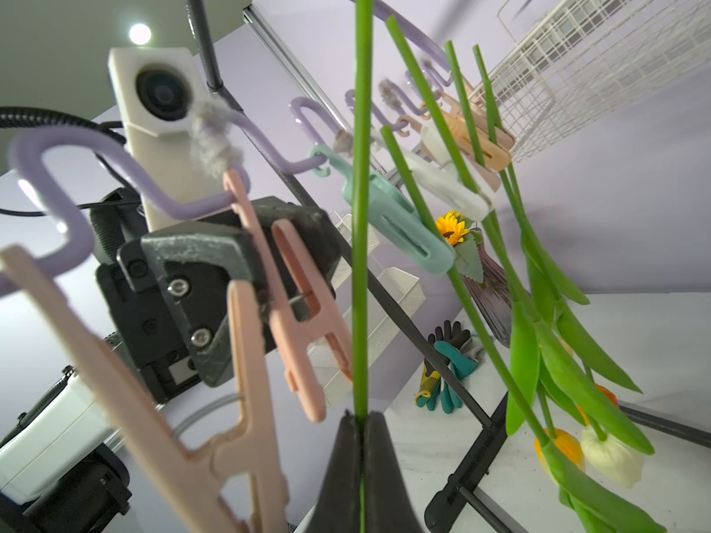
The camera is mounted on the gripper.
pixel (689,192)/pixel (707,407) farther from lens: Pixel (689,192)
depth reading for pixel (325,463): 74.6 centimeters
depth of pixel (149,63): 12.8 centimeters
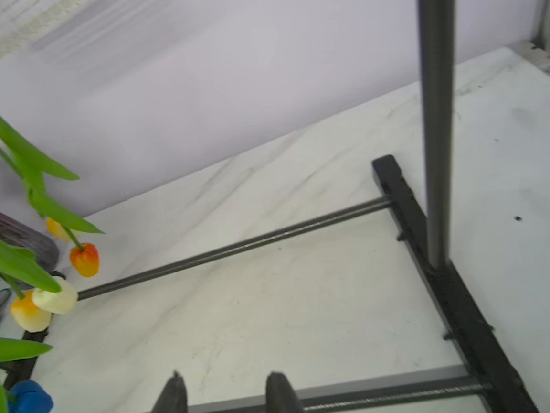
pixel (422,72)/pixel (282,243) farther from lens: Pixel (282,243)
depth reading for pixel (338,38): 49.9 centimeters
depth of pixel (74,401): 38.1 centimeters
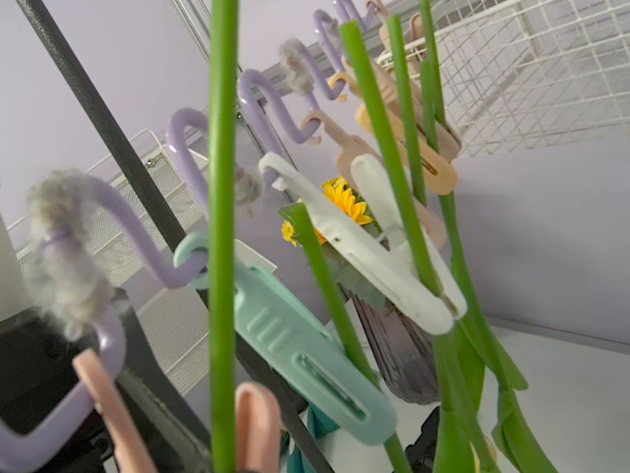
pixel (35,22)/pixel (505,168) farther from lens: Pixel (505,168)
depth reading for pixel (222,404): 8.8 centimeters
depth of pixel (615,357): 57.9 centimeters
